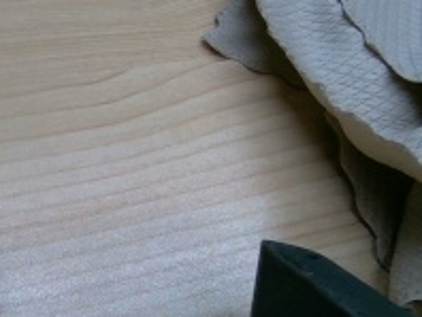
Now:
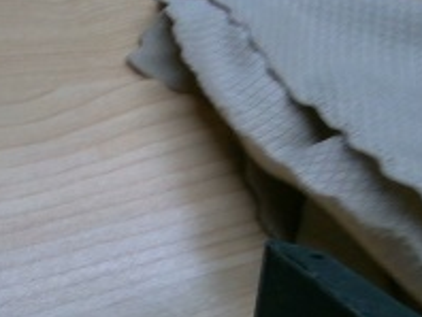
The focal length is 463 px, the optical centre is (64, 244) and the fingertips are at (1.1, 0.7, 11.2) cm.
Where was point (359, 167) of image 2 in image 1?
out of view
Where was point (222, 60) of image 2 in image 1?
[312, 36]
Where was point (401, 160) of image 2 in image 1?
out of view
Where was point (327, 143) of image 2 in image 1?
out of view
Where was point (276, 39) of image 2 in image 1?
[374, 12]
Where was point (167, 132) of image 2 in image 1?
[248, 115]
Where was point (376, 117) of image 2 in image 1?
out of view
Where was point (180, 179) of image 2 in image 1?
[264, 165]
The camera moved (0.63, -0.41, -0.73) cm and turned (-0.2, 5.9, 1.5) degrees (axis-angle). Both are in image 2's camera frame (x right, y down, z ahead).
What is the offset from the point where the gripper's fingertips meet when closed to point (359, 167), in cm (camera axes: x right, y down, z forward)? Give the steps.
Same point in image 1: out of view, so can't triangulate
Estimated depth ~ 11.7 cm
Right of the camera = (x - centre x) * depth / focal length = (359 - 64) * 11.7 / 463 = 7.5 cm
Down from the camera = (y - centre y) * depth / focal length = (167 - 244) * 11.7 / 463 = -1.9 cm
Offset = (right, down, depth) - fingertips = (7.5, -1.9, 11.7) - (1.1, 0.7, 11.2) = (6.4, -2.6, 0.5) cm
Between the fingers? no
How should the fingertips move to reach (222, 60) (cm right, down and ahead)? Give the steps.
Same point in image 1: (312, 36)
Lens distortion: small
Without the rotation = (312, 36) rotated by (0.2, -5.9, -1.5) degrees = (249, 38)
Disparity in x = 249 - 222 = 27 px
Pixels from centre = 249 - 64 = 185 px
Depth = (focal length * move right - pixels from centre * move ahead) / disparity = (463 * 0.63 - 185 * (-0.73)) / 27 = (291.69 - (-135.05)) / 27 = 426.74 / 27 = 15.8 cm
Right of the camera = (x - centre x) * depth / focal length = (222 - 64) * 15.8 / 463 = 5.4 cm
Down from the camera = (y - centre y) * depth / focal length = (60 - 244) * 15.8 / 463 = -6.3 cm
Offset = (right, down, depth) - fingertips = (5.4, -6.3, 15.8) - (1.1, 0.7, 11.2) = (4.3, -7.0, 4.6) cm
Between the fingers? no
